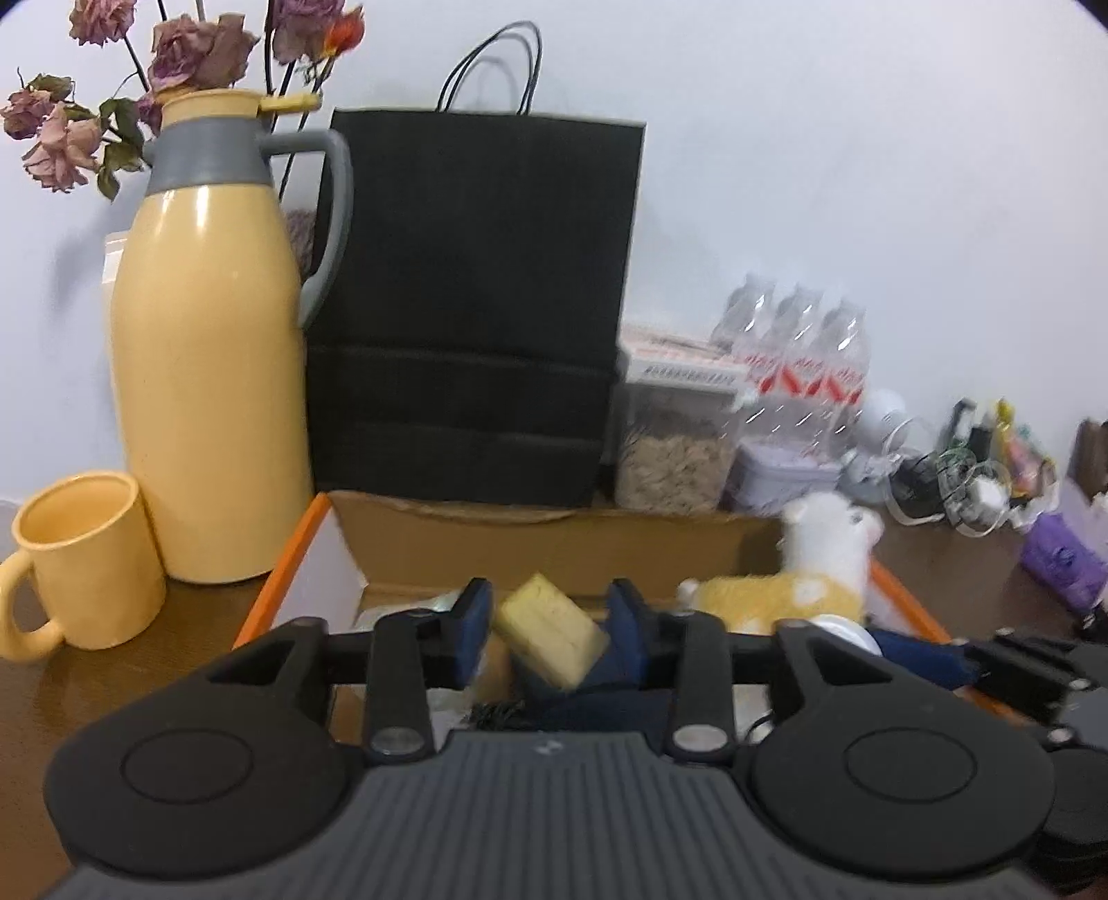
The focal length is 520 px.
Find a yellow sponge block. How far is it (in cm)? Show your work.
Pixel: (555, 641)
Edge pixels: (506, 597), (590, 669)
Span in the image = √((590 - 506)² + (669 - 597)²) = 111 px
Physical span ≈ 3.2 cm
Depth = focal length · physical span / span in the image = 520 · 3.2 / 111 = 15.0 cm
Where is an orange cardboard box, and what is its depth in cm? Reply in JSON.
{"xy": [290, 561], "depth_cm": 21.8}
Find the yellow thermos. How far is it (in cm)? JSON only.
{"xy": [208, 379], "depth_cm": 24.6}
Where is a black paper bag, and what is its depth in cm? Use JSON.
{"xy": [479, 311], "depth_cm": 39.1}
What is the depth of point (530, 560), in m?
0.314
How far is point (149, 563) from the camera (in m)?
0.245
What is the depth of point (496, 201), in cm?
35.9
